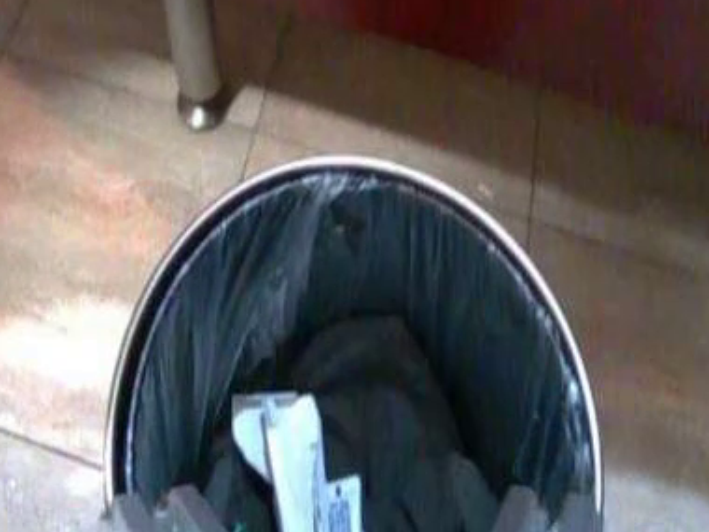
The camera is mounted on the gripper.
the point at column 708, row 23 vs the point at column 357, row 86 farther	the point at column 357, row 86
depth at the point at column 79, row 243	24 inches
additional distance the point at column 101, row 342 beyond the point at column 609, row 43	5 inches
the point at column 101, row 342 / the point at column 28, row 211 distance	6 inches
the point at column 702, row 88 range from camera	18 inches
